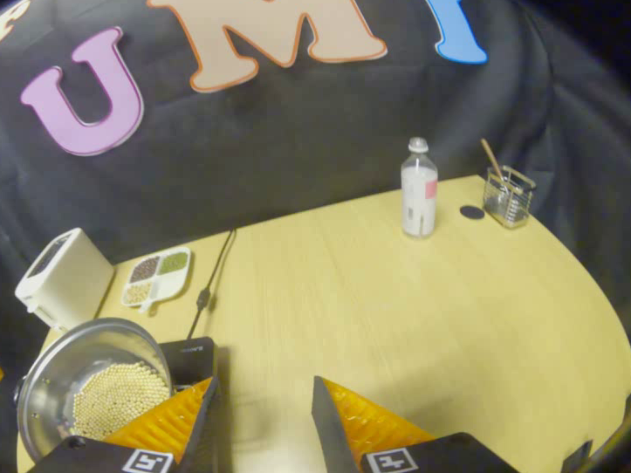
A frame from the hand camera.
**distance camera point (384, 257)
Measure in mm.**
467 millimetres.

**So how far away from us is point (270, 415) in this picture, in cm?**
26.5 centimetres.

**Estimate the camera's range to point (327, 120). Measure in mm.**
489 millimetres.

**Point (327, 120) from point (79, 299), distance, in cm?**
59.9 centimetres.

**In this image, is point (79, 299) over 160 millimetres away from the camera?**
Yes.

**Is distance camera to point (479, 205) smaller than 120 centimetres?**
Yes.

